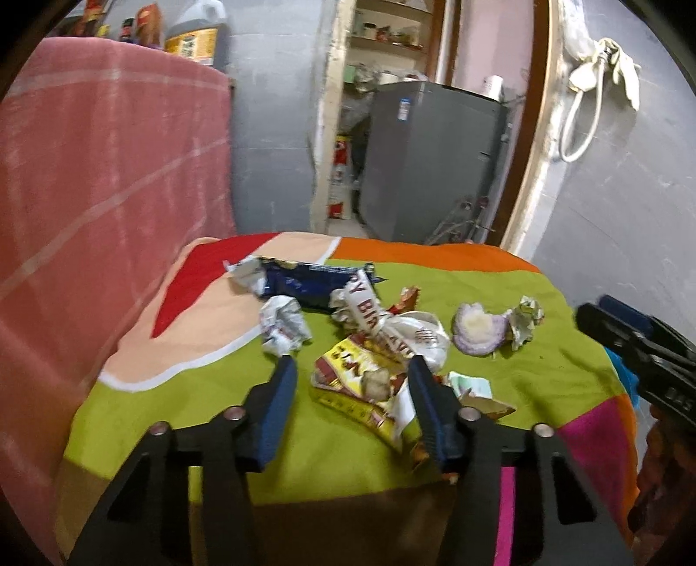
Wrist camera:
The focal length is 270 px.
The distance from the camera to the spot at (323,271) is 203 mm.
When the spot at (264,496) and the spot at (377,224) are compared by distance to the camera, the closer is the spot at (264,496).
Measured from the camera, the closer of the spot at (408,429) and the spot at (403,380) is the spot at (408,429).
In the real scene, the spot at (377,224) and the spot at (476,310) are separated by 1146 mm, point to point.
The distance from the spot at (264,496) to the spot at (403,380) is 101 mm.
From the viewpoint of this photo, the spot at (476,310) is 222 mm away.
From the look of it, the spot at (486,362) is 199 mm from the camera.
